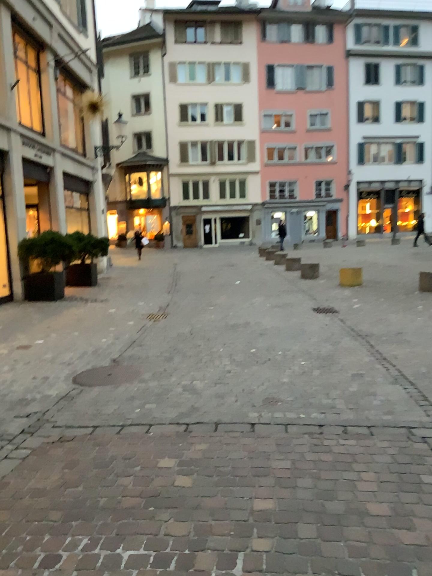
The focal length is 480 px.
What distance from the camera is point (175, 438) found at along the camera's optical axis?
3094 millimetres

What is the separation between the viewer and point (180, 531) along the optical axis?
2.12 meters

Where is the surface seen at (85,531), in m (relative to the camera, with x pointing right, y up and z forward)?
(-0.59, -1.14, 2.18)

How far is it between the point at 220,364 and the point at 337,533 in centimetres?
274

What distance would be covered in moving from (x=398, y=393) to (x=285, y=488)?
67.9 inches

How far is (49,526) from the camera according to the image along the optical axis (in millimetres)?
2236

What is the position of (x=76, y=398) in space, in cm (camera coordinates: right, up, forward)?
(-117, -98, 401)

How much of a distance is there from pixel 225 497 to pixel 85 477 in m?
0.83

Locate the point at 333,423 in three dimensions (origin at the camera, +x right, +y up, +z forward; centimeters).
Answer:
(80, -96, 324)

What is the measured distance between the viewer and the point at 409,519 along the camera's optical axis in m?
2.17

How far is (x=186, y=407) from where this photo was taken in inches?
144

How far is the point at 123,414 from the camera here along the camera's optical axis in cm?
359

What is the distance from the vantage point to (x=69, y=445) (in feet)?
10.1

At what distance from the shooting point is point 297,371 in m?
4.41

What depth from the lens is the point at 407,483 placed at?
246 cm

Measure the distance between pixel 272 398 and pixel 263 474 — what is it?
1.18 m
